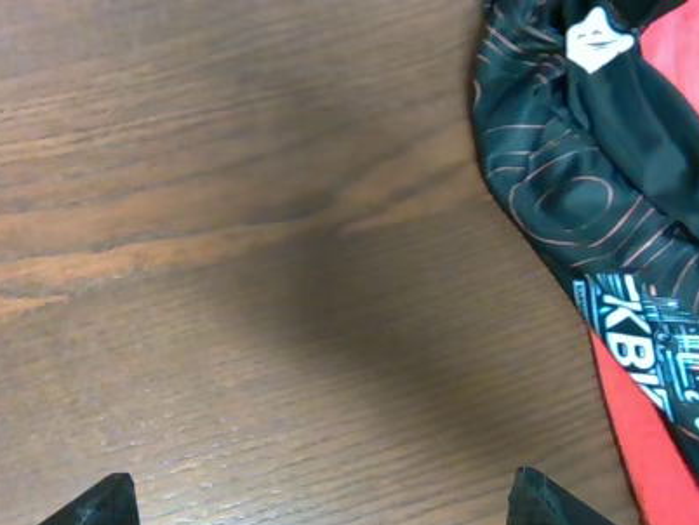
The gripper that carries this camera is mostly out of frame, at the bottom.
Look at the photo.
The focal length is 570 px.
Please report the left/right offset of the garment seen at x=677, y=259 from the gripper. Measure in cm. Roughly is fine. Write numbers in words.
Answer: right sixteen centimetres
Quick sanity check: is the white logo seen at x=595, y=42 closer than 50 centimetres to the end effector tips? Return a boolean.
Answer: true
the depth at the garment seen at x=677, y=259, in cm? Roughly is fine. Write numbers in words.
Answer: twenty-six centimetres
